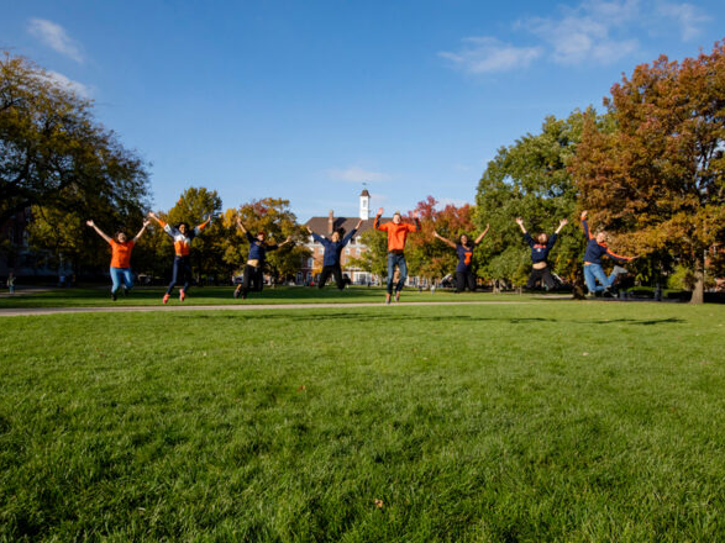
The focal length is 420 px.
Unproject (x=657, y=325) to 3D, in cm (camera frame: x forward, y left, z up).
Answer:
(1447, -1005, -183)

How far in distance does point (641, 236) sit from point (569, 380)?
74.4ft

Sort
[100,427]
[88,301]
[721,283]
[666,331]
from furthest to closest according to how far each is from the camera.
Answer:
[721,283] > [88,301] > [666,331] > [100,427]

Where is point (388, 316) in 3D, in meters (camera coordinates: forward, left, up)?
(16.36, -1.00, -1.74)

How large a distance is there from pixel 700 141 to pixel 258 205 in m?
42.7

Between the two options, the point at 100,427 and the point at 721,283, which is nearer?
the point at 100,427

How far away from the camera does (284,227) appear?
51.2 meters

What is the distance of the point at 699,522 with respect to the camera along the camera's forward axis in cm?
275

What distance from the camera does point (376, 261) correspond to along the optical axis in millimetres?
63722

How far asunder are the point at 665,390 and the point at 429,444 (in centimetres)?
409

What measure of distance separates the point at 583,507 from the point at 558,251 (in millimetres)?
32936

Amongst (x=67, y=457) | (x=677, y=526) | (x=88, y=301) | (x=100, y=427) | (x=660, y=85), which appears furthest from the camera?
(x=660, y=85)

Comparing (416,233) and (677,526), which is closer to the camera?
(677,526)

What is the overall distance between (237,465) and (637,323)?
1559 centimetres

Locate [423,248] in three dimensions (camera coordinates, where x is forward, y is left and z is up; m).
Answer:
(49.32, -7.03, 2.65)

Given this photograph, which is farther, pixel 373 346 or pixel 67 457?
pixel 373 346

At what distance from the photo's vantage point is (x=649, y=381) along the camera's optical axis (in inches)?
249

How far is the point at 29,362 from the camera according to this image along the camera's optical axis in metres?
6.60

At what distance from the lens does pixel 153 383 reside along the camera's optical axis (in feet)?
18.5

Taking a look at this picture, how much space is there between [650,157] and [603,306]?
29.9 ft

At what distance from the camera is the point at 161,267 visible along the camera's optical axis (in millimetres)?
59274

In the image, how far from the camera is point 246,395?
17.1 feet

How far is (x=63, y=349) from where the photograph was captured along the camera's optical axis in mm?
7676
